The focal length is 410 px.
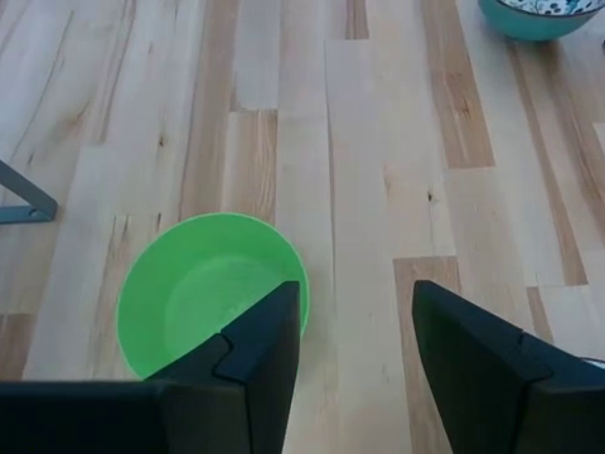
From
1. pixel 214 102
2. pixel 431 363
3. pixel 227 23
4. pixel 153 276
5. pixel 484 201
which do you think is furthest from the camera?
pixel 227 23

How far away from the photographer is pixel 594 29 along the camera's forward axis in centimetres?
37.2

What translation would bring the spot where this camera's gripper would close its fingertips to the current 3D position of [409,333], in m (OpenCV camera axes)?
(0.057, 0.052, 0.165)

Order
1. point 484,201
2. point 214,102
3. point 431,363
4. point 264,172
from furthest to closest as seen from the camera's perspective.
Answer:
point 214,102 → point 264,172 → point 484,201 → point 431,363

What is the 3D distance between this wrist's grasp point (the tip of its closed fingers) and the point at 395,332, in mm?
180

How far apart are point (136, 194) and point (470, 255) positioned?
268 mm

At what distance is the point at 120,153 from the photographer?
36.3cm

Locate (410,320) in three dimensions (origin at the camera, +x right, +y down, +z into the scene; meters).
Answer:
(0.074, 0.065, 0.277)

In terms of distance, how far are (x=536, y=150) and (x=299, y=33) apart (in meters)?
0.246

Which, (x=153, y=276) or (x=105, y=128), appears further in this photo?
(x=105, y=128)

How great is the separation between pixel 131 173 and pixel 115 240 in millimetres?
62

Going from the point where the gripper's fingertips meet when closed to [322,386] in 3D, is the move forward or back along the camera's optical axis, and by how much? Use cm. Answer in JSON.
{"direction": "forward", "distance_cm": 15.6}

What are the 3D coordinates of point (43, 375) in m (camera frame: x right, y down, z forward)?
(-0.179, 0.103, 0.287)

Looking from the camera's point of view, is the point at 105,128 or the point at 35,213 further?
the point at 105,128

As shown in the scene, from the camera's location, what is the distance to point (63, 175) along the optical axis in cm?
35.8

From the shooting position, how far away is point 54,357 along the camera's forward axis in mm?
292

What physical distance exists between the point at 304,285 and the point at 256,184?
0.380 feet

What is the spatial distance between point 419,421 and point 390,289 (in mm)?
87

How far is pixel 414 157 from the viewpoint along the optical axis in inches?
13.05

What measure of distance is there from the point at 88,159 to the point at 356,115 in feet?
0.775

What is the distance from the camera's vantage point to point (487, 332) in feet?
0.240

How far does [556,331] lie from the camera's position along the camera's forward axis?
26.3cm

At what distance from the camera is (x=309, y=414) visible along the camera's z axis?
259mm

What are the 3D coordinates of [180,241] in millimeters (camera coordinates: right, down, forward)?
(-83, 10, 284)

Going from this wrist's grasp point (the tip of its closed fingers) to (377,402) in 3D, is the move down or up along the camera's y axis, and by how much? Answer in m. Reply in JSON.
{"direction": "down", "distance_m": 0.092}

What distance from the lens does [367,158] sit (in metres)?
0.335

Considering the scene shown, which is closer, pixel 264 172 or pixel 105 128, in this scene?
pixel 264 172
